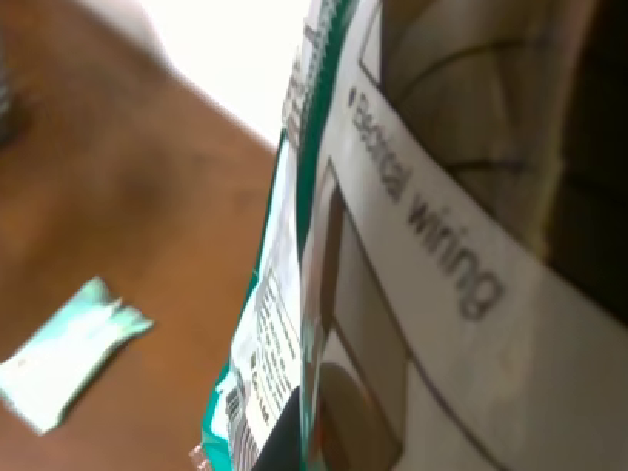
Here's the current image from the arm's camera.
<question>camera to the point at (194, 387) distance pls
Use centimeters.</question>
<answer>52.0 centimeters</answer>
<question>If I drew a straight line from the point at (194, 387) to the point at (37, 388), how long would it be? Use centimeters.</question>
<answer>14.4 centimeters</answer>
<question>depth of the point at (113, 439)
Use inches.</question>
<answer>18.8 inches</answer>
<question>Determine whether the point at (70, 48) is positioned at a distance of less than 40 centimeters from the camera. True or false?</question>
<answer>false</answer>
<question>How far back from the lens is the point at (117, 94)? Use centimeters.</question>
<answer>74.8 centimeters</answer>
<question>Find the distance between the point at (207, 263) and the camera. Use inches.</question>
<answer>24.0 inches</answer>
